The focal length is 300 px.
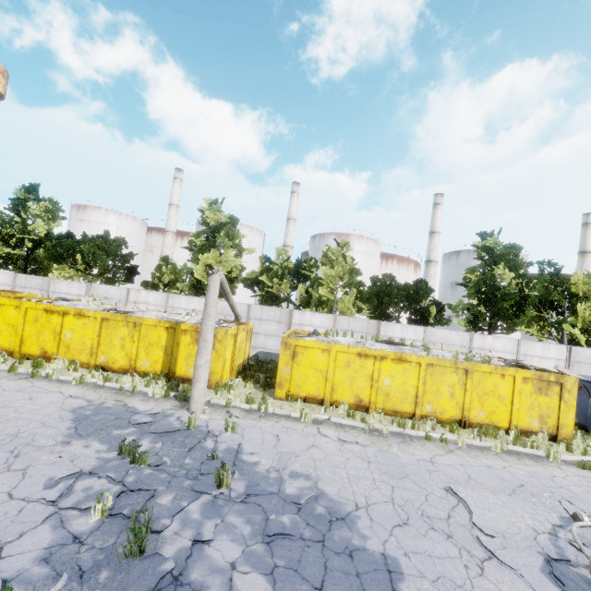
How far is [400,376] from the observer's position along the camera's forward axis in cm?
1203

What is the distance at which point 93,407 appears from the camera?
9.26 m

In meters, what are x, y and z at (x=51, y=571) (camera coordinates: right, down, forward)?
(-3.29, 3.71, 3.98)

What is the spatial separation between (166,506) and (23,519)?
2.12 meters

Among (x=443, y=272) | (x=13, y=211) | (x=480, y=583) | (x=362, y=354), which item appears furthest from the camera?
(x=443, y=272)

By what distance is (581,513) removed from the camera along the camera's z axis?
6422mm

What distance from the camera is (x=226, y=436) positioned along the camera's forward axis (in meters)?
8.50

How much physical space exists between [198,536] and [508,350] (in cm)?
2045

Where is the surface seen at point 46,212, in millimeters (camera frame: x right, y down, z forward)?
(-21199, -7040, 25172)

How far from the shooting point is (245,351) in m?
16.1

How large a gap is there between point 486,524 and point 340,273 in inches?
655

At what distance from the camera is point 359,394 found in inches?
477

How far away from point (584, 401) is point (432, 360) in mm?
8305

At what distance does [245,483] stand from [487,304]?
21.0 metres

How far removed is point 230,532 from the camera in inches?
198

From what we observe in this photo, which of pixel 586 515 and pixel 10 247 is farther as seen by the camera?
pixel 10 247

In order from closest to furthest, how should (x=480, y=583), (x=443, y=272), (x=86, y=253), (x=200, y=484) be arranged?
(x=480, y=583)
(x=200, y=484)
(x=86, y=253)
(x=443, y=272)

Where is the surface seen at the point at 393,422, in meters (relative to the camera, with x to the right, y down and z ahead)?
(3.58, 4.63, 10.77)

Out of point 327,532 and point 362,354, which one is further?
point 362,354

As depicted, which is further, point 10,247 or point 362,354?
point 10,247

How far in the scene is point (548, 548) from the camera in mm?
5602

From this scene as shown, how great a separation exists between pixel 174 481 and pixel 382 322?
616 inches

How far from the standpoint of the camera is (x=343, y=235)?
162 feet
